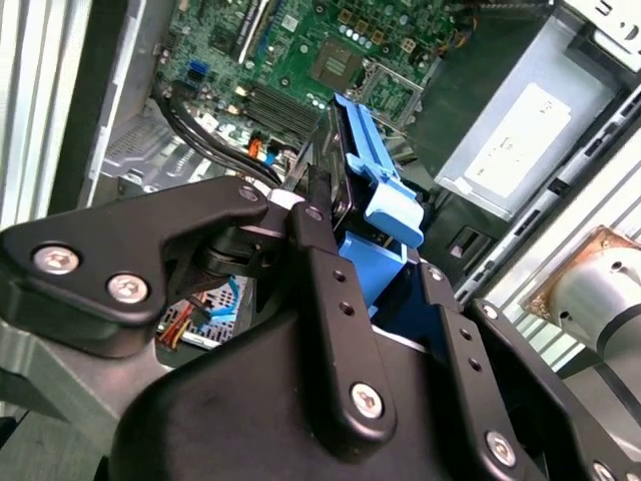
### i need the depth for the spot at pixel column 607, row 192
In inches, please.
Maybe 19.5 in.

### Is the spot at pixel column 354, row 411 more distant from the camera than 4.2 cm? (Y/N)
Y

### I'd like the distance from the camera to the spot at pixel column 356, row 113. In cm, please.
21.5 cm or so.

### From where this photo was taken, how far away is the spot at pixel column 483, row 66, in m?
I'd estimate 0.314 m.

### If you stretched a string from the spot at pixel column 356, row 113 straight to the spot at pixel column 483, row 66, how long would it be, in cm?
16.4 cm or so.

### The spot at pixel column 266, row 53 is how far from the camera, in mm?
About 391 mm.

